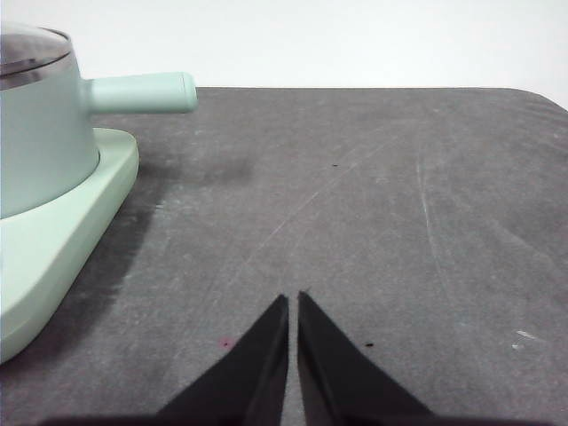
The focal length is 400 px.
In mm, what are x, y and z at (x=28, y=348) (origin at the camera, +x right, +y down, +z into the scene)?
(-160, 83, 244)

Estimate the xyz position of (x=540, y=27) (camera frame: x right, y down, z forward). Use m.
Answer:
(0.399, -0.295, 0.642)

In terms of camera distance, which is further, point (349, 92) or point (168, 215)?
point (349, 92)

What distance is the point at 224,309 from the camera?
0.28m

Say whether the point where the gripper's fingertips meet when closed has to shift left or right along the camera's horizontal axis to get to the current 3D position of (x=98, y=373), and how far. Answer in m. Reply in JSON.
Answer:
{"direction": "left", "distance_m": 0.112}

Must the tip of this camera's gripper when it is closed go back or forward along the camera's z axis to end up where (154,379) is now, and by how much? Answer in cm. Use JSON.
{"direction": "forward", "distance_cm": 10.7}

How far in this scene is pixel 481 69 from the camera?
2.227ft

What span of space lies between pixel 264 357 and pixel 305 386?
2.8cm

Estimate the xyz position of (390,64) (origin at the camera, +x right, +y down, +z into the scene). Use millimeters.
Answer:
(168, -248, 675)

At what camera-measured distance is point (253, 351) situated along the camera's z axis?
0.284 feet

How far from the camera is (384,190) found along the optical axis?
16.25 inches

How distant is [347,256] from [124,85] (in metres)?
0.22

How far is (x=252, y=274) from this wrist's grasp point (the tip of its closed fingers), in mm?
184

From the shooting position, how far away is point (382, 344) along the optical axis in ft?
0.83

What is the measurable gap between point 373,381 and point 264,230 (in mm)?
279

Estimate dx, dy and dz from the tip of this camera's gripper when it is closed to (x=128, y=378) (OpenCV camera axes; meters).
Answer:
(-0.094, 0.066, 0.107)

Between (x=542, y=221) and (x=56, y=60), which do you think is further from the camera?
(x=542, y=221)

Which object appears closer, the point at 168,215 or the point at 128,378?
the point at 128,378

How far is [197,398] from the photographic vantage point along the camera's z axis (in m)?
0.07

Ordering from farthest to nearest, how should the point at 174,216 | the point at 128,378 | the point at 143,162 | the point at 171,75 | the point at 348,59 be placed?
the point at 348,59, the point at 143,162, the point at 174,216, the point at 171,75, the point at 128,378

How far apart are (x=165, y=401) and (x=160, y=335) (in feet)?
0.15

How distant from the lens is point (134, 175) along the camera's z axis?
36.3cm

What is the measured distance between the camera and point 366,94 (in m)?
0.68

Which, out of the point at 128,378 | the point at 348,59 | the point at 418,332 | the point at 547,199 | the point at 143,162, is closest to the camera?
the point at 128,378

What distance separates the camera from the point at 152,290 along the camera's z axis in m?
0.29

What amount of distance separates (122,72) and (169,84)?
0.44 m

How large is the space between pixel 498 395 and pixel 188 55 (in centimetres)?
63.5
